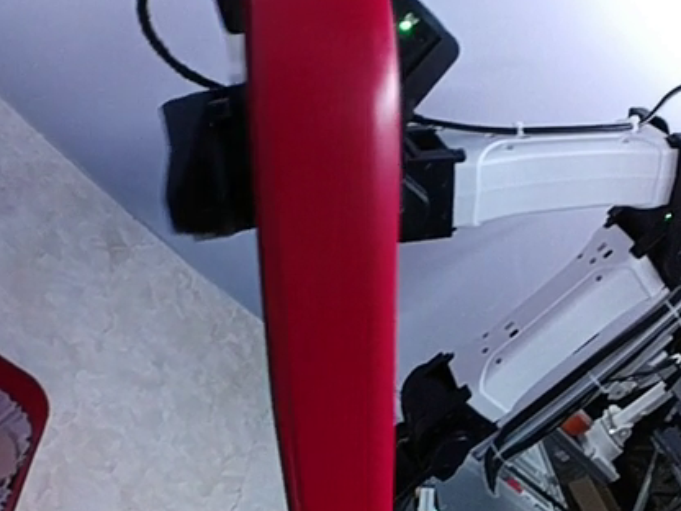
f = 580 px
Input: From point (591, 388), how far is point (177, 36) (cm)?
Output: 70.0 centimetres
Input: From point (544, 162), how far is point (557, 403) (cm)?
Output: 51.7 centimetres
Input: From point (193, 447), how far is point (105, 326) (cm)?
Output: 12.0 centimetres
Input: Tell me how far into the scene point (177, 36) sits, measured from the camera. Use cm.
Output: 59.4 centimetres
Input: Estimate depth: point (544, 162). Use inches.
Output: 14.3 inches
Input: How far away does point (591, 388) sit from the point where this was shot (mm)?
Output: 745 millimetres
